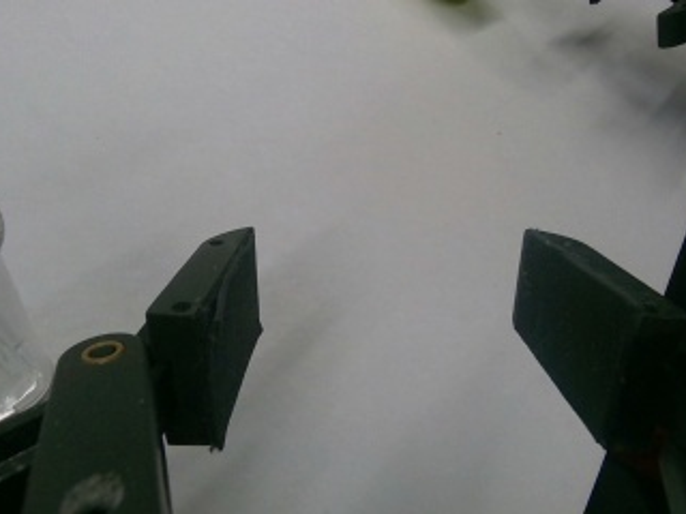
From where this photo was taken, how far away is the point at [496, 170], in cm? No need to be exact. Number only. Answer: 24
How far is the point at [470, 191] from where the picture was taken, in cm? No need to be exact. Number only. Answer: 22
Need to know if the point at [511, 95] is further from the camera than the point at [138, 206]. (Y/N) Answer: Y.
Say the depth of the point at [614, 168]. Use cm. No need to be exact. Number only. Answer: 27
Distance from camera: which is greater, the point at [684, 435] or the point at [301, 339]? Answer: point at [301, 339]
